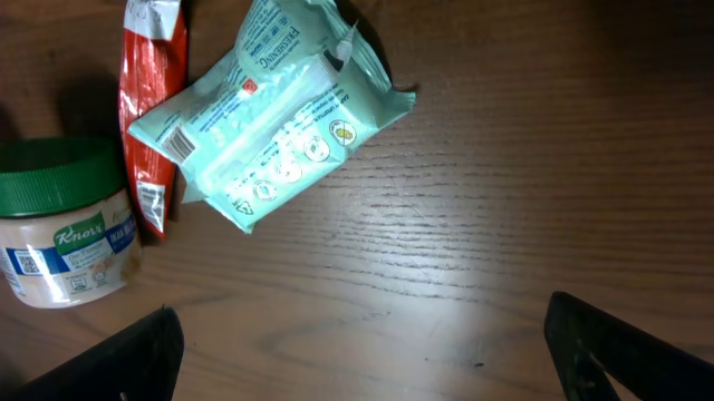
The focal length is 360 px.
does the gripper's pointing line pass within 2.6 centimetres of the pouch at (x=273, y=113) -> no
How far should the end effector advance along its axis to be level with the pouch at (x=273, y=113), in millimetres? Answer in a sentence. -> In the pointing direction, the distance still to close between the jaws and the pouch at (x=273, y=113) is 81 millimetres.
